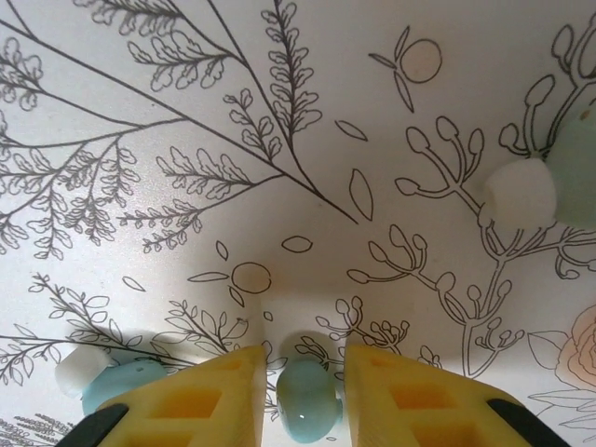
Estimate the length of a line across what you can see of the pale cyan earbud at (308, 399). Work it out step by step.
Physical size ≈ 1.5 cm
Edge pixels: (278, 407), (335, 392)
Size in pixels = √((335 - 278)² + (407 - 392)²) = 59 px
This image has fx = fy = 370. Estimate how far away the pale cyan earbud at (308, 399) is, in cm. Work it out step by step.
Distance from the camera = focal length × physical size / size in pixels = 370 × 1.5 / 59 = 9.4 cm
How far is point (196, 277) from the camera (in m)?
0.083
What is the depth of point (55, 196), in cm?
7.4
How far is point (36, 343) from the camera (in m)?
0.094
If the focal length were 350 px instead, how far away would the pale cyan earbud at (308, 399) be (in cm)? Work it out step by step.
Distance from the camera = focal length × physical size / size in pixels = 350 × 1.5 / 59 = 8.9 cm
